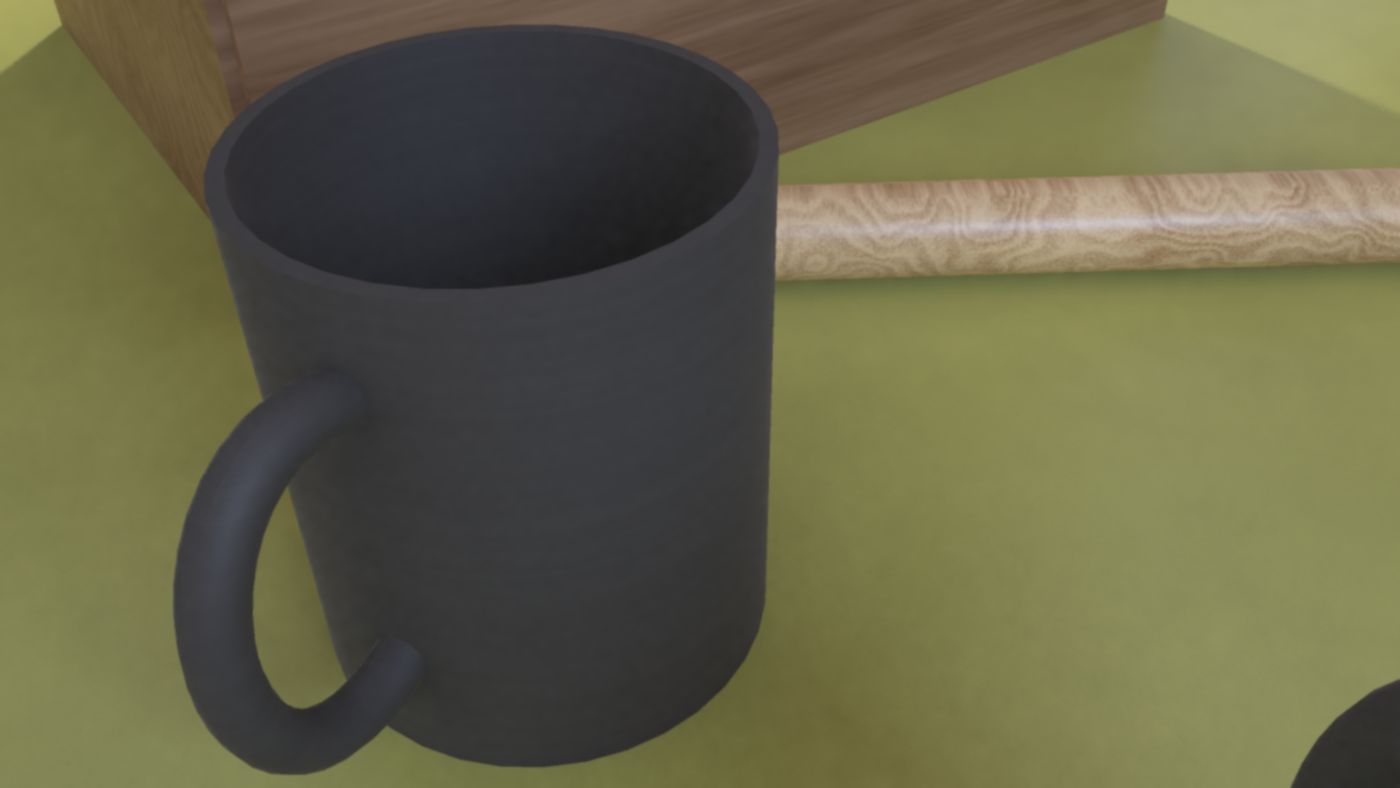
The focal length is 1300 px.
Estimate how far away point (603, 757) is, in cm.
23.3
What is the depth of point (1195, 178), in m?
0.338
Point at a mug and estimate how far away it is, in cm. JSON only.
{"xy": [497, 426], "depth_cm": 18.1}
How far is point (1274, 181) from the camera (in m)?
0.337
